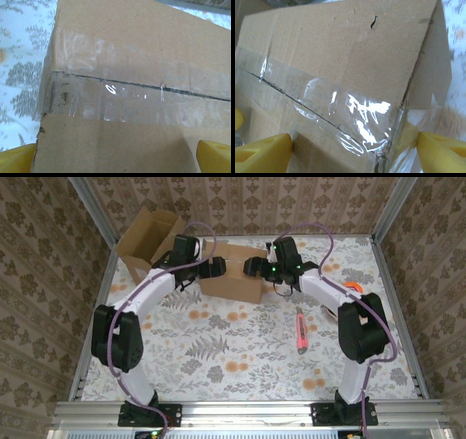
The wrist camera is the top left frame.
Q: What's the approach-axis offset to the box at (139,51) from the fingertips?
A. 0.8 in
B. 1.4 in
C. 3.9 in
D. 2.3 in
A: B. 1.4 in
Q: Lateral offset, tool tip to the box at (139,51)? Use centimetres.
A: 1.3 cm right
